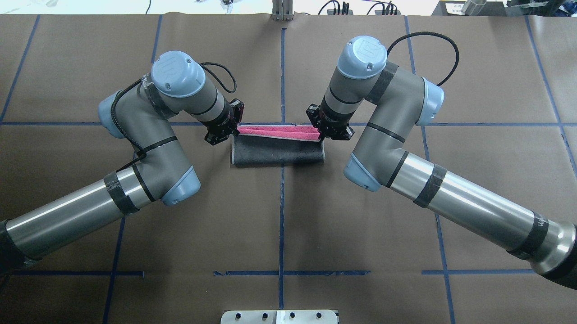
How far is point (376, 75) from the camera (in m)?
0.54
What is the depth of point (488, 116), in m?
0.91
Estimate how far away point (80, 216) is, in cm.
50.1
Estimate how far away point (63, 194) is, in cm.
82.0
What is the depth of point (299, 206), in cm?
81.7
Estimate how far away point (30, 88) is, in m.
0.93
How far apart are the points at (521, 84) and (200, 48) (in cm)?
98.4
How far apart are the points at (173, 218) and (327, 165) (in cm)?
42.3
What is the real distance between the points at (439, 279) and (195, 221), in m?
0.61
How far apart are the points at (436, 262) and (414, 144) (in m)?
0.31
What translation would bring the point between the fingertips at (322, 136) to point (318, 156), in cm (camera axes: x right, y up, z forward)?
-0.9, -5.4, 0.6
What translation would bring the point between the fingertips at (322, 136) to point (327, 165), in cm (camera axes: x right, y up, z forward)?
1.6, -7.7, 1.5
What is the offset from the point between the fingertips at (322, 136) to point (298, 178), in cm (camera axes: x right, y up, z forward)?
-6.2, -11.3, 0.1
